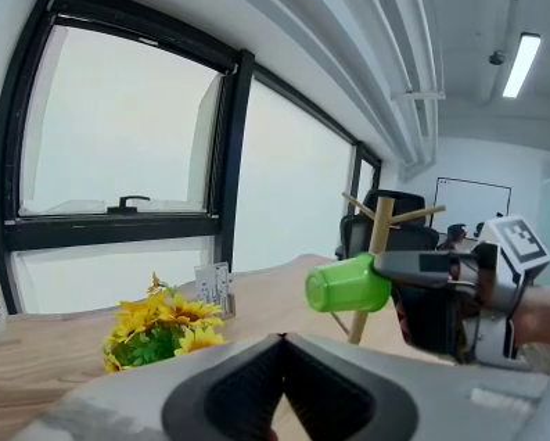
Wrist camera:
**Question:** Which is the closer of the two, the point at (442, 150) or the point at (202, 201)?
**Answer:** the point at (202, 201)

**Question:** i need the depth for the point at (288, 311)
**Answer:** 0.576 meters

**Question:** I want to know how far the point at (380, 90) is from the camera.
**Answer:** 1.425 meters

**Question:** What's the depth of the point at (329, 135) in this frame?
**Answer:** 1.785 meters

